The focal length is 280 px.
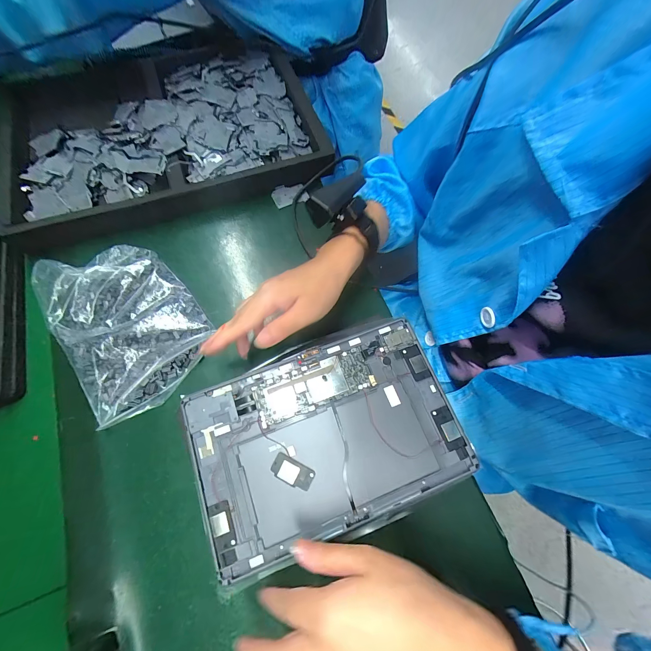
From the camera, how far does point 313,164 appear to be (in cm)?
39.4

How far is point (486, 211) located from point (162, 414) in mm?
384

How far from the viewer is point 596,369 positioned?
0.172 meters

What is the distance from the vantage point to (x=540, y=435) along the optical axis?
0.752 feet

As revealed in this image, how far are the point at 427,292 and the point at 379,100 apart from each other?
2.156 feet

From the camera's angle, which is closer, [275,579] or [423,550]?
[275,579]

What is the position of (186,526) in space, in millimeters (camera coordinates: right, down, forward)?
(-135, 195, 272)

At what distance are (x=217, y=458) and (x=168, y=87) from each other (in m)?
0.538

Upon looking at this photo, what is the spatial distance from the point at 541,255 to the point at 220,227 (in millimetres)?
364

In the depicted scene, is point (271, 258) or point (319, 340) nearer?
point (319, 340)

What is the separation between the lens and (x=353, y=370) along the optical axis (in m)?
0.300

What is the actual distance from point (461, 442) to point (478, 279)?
161 mm

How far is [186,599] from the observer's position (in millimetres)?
254

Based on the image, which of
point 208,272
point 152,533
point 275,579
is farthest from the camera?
point 208,272

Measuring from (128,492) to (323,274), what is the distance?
292mm

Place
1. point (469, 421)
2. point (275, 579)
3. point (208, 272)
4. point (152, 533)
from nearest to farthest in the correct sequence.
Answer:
1. point (275, 579)
2. point (152, 533)
3. point (469, 421)
4. point (208, 272)

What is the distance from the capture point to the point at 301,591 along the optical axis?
0.201m

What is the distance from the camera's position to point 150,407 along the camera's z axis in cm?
30.3

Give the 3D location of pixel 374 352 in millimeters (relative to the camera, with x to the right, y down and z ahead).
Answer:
(54, 30, 305)

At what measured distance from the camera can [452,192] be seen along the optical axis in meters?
0.272

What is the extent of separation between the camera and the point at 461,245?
11.41 inches

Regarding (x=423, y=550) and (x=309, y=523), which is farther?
(x=423, y=550)

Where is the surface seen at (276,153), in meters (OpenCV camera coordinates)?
(-0.070, -0.245, 0.398)
